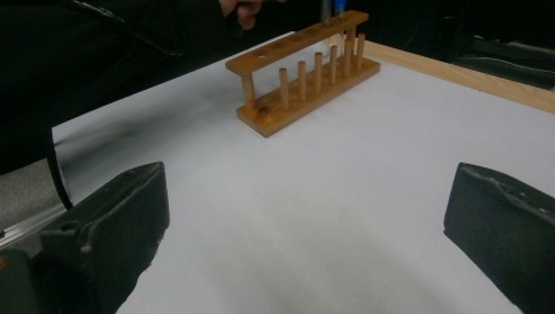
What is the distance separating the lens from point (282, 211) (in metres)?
0.280

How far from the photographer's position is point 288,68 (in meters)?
0.502

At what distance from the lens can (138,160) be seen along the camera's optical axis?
1.173ft

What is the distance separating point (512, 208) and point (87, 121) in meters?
0.515

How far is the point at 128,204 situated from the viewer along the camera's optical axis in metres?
0.068

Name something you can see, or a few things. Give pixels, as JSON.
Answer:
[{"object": "rack", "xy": [304, 69]}]

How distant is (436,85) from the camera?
1.378 feet

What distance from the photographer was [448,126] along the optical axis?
35.0 cm

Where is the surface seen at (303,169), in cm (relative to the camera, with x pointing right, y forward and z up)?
(3.0, 32.0, -1.3)

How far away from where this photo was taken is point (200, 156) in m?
0.352

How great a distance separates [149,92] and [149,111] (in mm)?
66

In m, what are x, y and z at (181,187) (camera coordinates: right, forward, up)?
(-0.106, 0.316, -0.033)

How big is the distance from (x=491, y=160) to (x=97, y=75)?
0.440 meters

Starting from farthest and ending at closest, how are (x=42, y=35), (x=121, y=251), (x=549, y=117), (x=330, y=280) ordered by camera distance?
1. (x=549, y=117)
2. (x=42, y=35)
3. (x=330, y=280)
4. (x=121, y=251)

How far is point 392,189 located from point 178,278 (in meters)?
0.217

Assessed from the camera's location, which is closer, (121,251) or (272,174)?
(121,251)

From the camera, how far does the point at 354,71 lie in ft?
1.444

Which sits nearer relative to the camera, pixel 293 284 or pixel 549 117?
pixel 293 284
